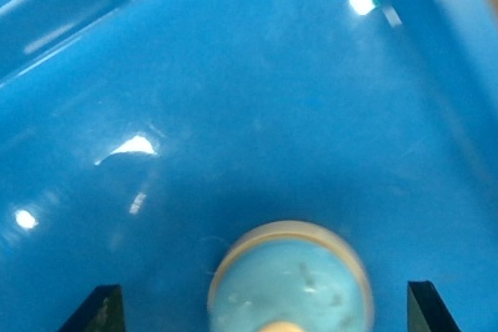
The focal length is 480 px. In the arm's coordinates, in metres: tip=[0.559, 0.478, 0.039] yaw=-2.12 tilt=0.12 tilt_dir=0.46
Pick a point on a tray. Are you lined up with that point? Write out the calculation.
Tray: pixel (262, 40)
Spot straight below the gripper: (270, 279)
Error right in the image ≈ -0.005 m
Error up in the image ≈ 0.089 m
Image right, in the arm's axes = (cos(yaw), sin(yaw)) = (cos(-2.12), sin(-2.12)) = (-0.522, -0.853)
Image up, in the arm's axes = (-sin(yaw), cos(yaw)) = (0.853, -0.522)
Move = error right × image right + error up × image up = -0.005 × (-0.522, -0.853) + 0.089 × (0.853, -0.522) = (0.079, -0.042) m
Target = tip + move = (0.559, 0.478) + (0.079, -0.042) = (0.638, 0.436) m
Distance to move = √(0.079² + (-0.042)²) = 0.089 m
Lined up (within 0.02 m)? 0.089 ≥ 0.02, so no
